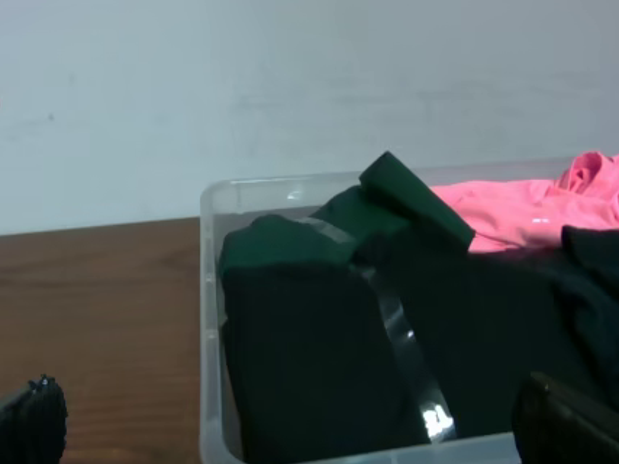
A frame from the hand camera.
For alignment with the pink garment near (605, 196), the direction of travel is right.
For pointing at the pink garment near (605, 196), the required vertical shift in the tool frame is down.
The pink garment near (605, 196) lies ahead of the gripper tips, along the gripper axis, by 288 mm.
